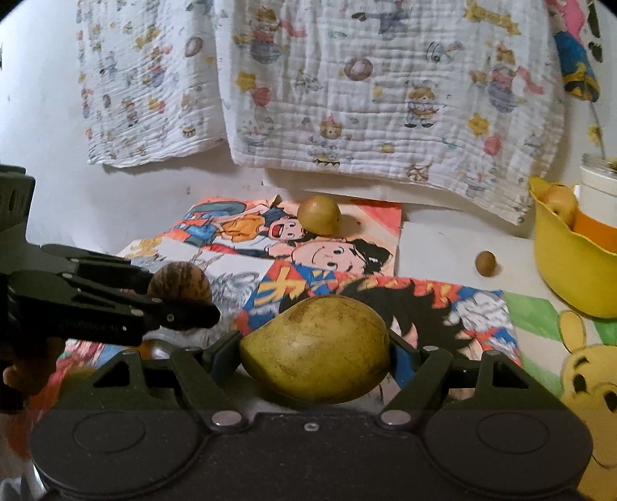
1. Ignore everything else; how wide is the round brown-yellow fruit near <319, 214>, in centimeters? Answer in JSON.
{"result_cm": 6.2}
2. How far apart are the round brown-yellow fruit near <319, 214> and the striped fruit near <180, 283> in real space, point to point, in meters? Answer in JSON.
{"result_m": 0.234}
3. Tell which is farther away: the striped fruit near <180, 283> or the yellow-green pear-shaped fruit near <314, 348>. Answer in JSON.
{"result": "striped fruit"}
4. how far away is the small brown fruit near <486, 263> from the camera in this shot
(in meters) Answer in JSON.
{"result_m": 0.288}
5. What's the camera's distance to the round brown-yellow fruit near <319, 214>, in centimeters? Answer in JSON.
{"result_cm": 37.5}
